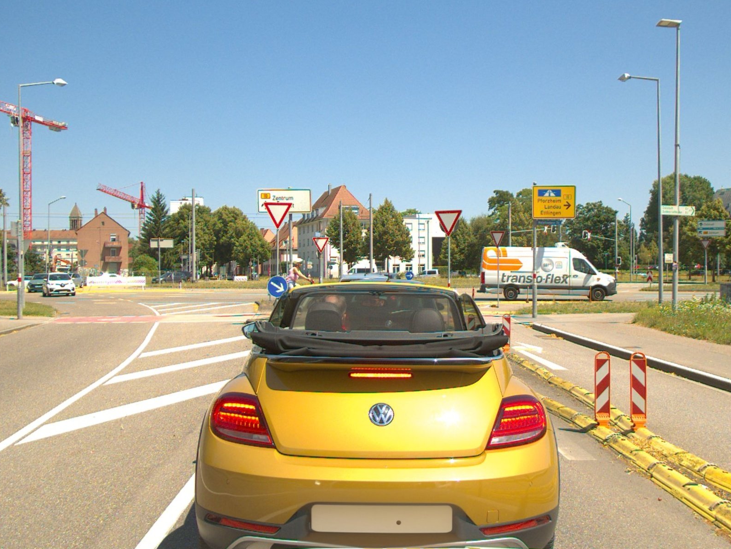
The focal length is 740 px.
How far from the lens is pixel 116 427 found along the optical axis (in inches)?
298

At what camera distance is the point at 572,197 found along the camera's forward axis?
2557 centimetres

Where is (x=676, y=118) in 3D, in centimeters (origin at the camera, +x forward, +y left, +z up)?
(2064, -874, 416)

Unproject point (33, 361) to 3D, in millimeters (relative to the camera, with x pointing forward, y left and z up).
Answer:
(14080, 6222, -1545)

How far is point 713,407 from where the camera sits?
872 cm

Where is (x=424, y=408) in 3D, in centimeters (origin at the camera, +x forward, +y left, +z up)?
(329, -26, -56)

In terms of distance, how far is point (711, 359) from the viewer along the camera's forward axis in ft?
40.2

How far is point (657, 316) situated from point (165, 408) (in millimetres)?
14995

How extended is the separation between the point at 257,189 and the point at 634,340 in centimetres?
1389

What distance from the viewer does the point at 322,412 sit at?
129 inches

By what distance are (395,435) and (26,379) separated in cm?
980

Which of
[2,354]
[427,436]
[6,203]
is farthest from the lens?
[6,203]

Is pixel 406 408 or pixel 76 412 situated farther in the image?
pixel 76 412

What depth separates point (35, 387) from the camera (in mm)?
10606

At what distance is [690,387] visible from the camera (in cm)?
1019

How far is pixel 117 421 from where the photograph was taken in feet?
25.5

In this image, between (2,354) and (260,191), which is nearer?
(2,354)

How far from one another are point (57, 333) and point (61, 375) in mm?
9673

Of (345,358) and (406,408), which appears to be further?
(345,358)

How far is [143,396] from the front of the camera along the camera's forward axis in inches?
371

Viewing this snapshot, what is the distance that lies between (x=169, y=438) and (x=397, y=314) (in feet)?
10.8

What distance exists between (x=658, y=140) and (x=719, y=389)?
82.2 ft

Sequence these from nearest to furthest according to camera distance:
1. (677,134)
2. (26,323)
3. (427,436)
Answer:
(427,436)
(677,134)
(26,323)
